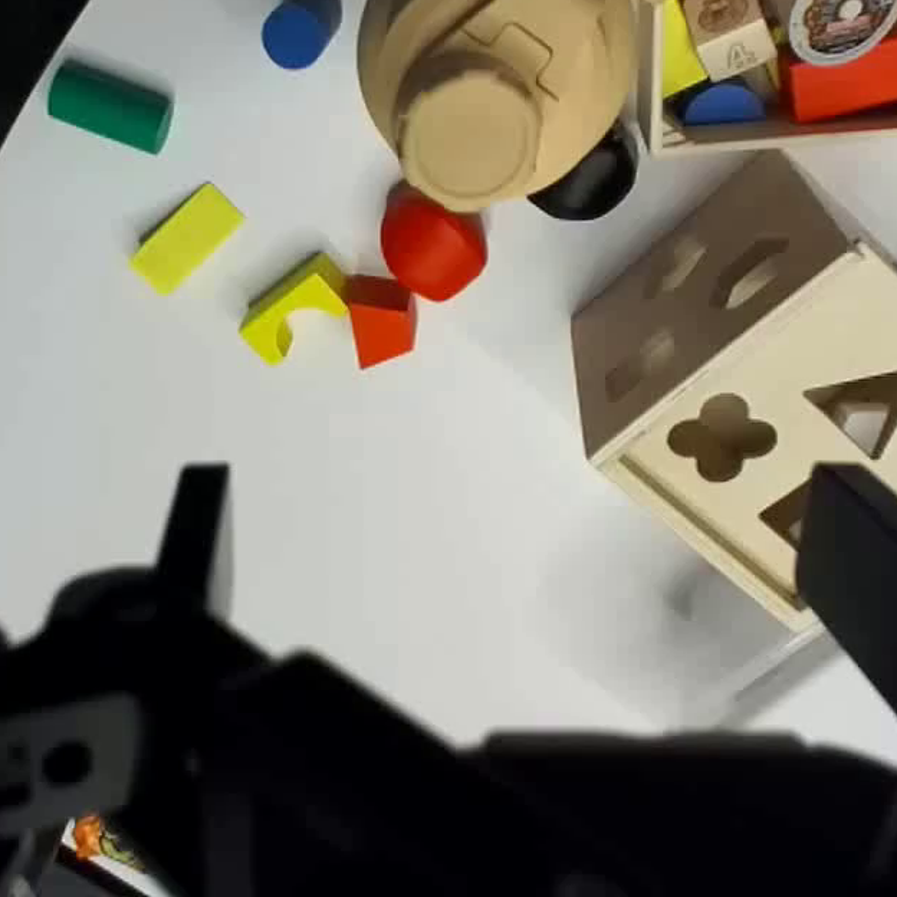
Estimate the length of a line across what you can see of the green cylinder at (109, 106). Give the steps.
Physical size ≈ 6.5 cm
Opposite edges: (50, 85), (168, 127)
Apparent size = √((168 − 50)² + (127 − 85)²) = 125 px
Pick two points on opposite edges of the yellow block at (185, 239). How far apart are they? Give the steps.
Physical size ≈ 6.5 cm
Opposite edges: (145, 280), (226, 198)
Apparent size = √((226 − 145)² + (280 − 198)²) = 115 px
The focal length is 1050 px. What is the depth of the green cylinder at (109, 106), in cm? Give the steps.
Distance = focal length × physical size / apparent size = 1050 × 6.5 / 125 = 54.6 cm
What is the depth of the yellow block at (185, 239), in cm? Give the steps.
Distance = focal length × physical size / apparent size = 1050 × 6.5 / 115 = 59.3 cm
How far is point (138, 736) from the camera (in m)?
0.112
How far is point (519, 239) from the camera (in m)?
0.572
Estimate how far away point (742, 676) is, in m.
0.699
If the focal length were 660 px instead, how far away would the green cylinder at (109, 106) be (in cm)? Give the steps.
Distance = focal length × physical size / apparent size = 660 × 6.5 / 125 = 34.3 cm
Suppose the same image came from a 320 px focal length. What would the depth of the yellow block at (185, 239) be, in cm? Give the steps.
Distance = focal length × physical size / apparent size = 320 × 6.5 / 115 = 18.1 cm
